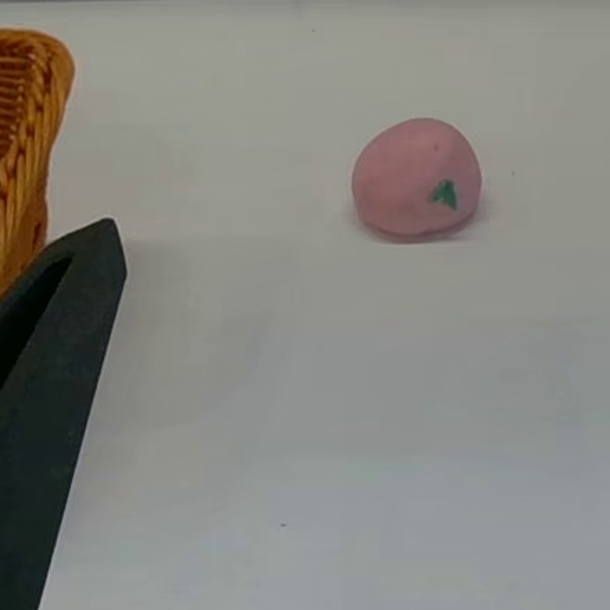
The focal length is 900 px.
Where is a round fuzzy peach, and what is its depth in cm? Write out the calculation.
Location: (415, 176)
Edges: (352, 197), (478, 165)
Span in the image = √((478 − 352)² + (197 − 165)²) = 130 px
Physical span ≈ 6.1 cm
Depth = focal length × physical span / span in the image = 900 × 6.1 / 130 = 42.2 cm
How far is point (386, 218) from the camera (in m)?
0.42
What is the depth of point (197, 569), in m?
0.29
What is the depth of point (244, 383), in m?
0.35
